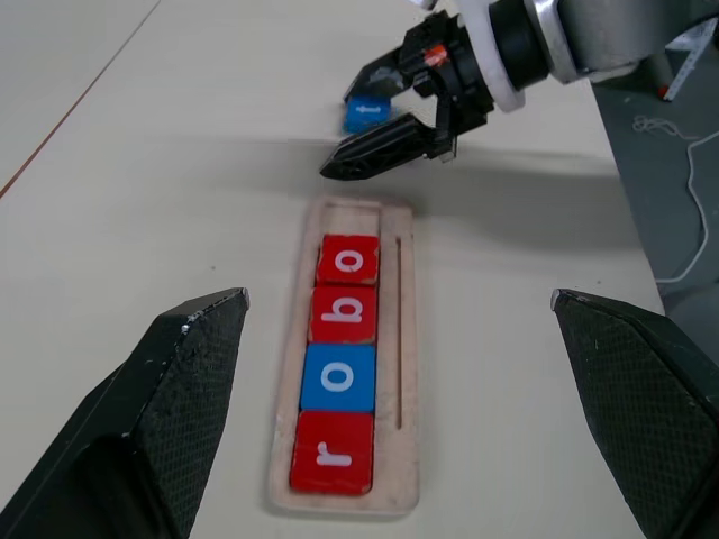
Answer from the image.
If the long pale wooden tray at (393, 494) were laid flat and centered on top of the blue tile at (338, 381), would it overhang the edges? Return JSON.
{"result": "yes"}

At the same range, which of the blue tile at (338, 381) or the long pale wooden tray at (393, 494) would return more points to a depth camera? Return JSON.
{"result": "the long pale wooden tray"}

